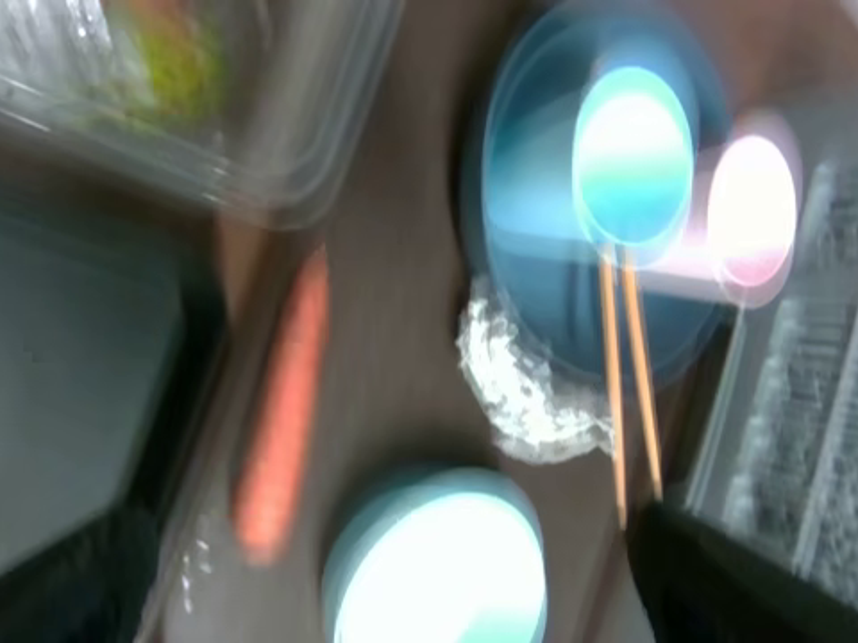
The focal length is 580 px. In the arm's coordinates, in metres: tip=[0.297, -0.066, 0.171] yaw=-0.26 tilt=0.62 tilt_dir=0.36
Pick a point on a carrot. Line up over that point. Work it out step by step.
Carrot: pixel (269, 488)
Going straight down, the gripper lands at: (175, 360)
Offset right in the image: about 0.031 m
Offset up in the image: about -0.053 m
Image right, in the arm's axes = (cos(yaw), sin(yaw)) = (cos(-0.26), sin(-0.26)) = (0.966, -0.257)
Image up, in the arm's axes = (-sin(yaw), cos(yaw)) = (0.257, 0.966)
Move = offset right * image right + offset up * image up = 0.031 * (0.966, -0.257) + (-0.053) * (0.257, 0.966) = (0.016, -0.059) m
Goal = tip + move = (0.297, -0.066) + (0.016, -0.059) = (0.313, -0.125) m
Length of the move = sqrt(0.016^2 + (-0.059)^2) = 0.061 m
Lined up to begin with (within 0.02 m)? 0.061 >= 0.02, so no
